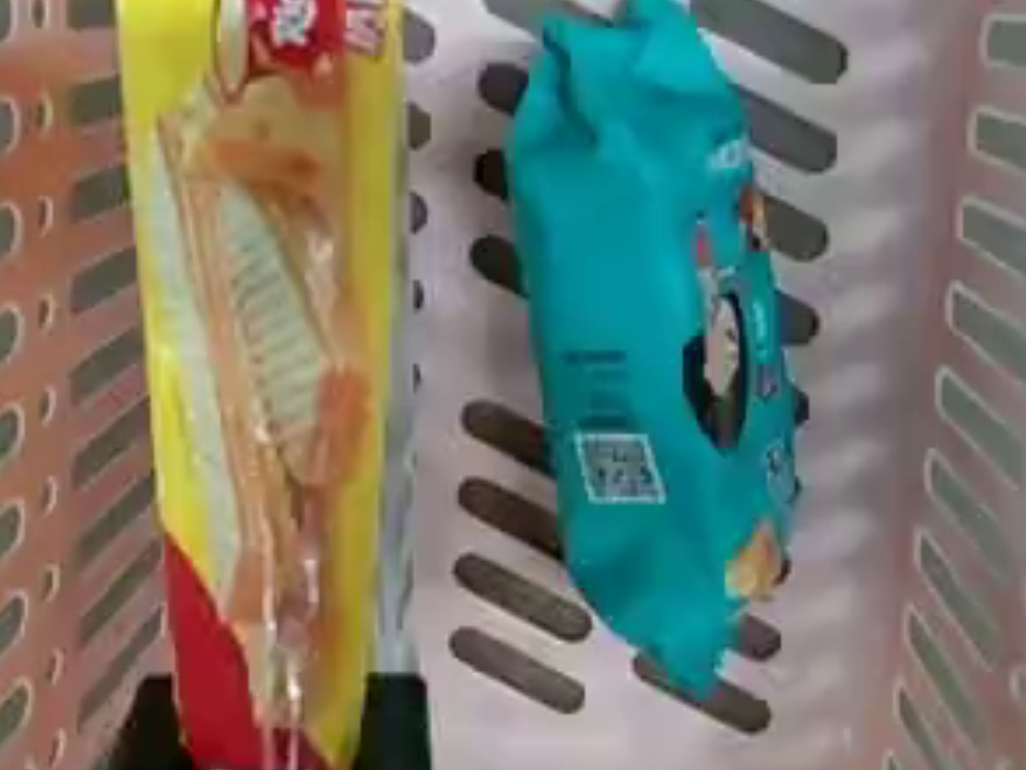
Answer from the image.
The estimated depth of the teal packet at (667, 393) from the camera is 23.9 cm.
